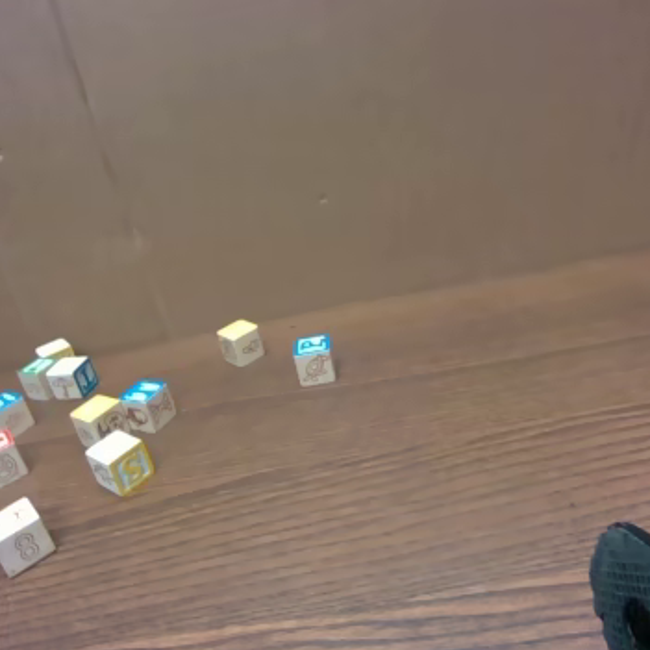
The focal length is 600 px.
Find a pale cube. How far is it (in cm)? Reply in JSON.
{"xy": [21, 537], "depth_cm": 36.2}
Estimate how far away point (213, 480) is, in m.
0.410
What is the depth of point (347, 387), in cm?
47.9
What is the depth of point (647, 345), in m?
0.444
